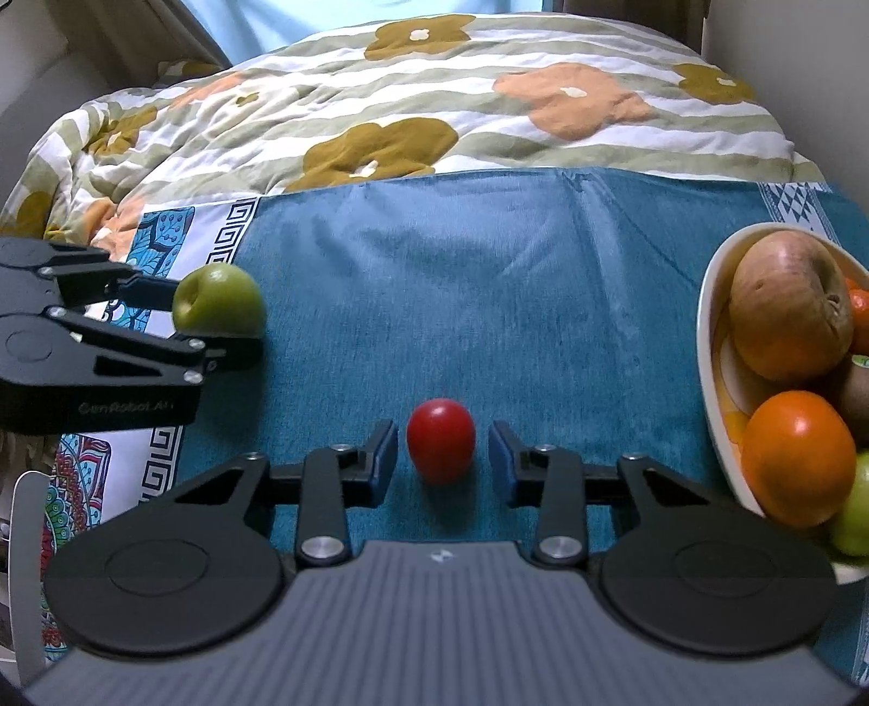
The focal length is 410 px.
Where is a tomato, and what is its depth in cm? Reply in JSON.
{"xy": [441, 435], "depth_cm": 13.7}
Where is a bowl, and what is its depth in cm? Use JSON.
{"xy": [734, 390], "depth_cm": 15.9}
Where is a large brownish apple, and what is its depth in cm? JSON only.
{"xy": [774, 310], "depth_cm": 12.6}
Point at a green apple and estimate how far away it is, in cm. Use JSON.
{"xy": [218, 300], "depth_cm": 17.7}
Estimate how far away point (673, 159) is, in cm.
52.7
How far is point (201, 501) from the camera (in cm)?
7.3
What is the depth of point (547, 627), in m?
0.040
